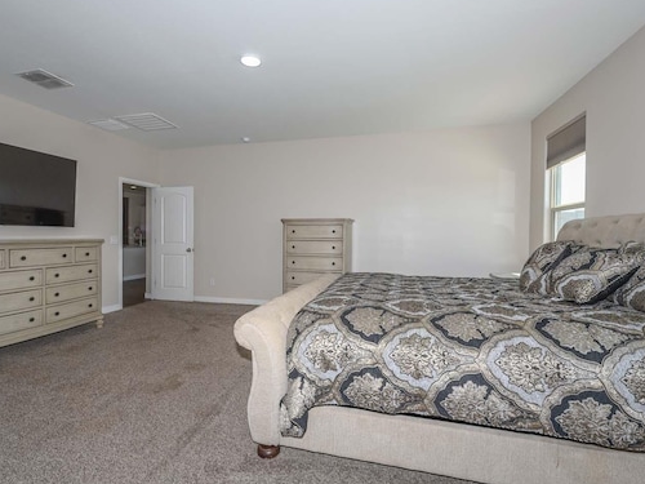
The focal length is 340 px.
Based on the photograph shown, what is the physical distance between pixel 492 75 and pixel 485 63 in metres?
0.28

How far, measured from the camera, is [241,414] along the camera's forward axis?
2.15 meters

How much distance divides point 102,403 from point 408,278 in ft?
8.12

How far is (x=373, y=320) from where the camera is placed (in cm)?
162

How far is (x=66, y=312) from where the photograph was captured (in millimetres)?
3602

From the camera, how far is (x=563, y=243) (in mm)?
2683

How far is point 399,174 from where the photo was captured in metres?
5.02

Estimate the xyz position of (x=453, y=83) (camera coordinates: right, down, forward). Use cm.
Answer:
(124, -152, 331)

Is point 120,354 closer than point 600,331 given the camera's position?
No

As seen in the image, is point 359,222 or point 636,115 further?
point 359,222

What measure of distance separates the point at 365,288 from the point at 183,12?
2.18m

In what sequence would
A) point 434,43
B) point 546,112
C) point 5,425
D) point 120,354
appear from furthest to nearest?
1. point 546,112
2. point 120,354
3. point 434,43
4. point 5,425

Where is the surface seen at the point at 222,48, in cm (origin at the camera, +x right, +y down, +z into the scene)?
(-78, -150, 261)

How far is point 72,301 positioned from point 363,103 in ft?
12.7

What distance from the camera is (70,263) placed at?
3.66 m

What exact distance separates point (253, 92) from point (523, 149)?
356cm

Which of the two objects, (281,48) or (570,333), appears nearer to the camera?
(570,333)

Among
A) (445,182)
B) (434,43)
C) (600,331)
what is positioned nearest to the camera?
(600,331)

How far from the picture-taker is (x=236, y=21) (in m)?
2.28

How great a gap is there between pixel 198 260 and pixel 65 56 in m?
3.59

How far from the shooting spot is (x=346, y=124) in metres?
4.56

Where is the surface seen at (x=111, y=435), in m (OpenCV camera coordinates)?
(-1.17, 1.07, 1.87)

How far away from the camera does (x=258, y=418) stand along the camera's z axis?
162 cm
